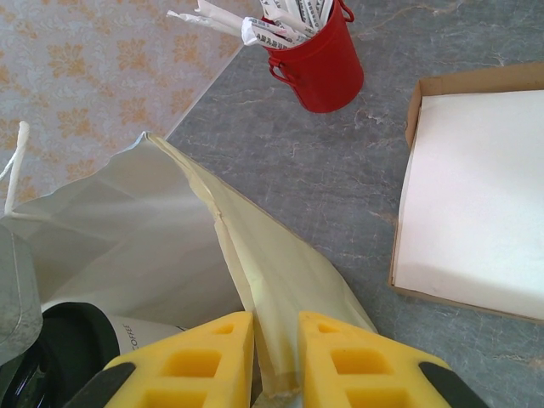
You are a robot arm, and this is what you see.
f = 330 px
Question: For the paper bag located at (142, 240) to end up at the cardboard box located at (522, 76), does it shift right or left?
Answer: right

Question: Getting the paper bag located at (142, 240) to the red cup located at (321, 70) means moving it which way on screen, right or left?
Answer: right

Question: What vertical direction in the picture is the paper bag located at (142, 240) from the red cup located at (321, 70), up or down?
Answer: down

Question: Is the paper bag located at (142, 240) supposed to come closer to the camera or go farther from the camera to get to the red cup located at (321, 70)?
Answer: farther

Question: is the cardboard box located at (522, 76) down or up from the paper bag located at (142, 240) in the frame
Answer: up

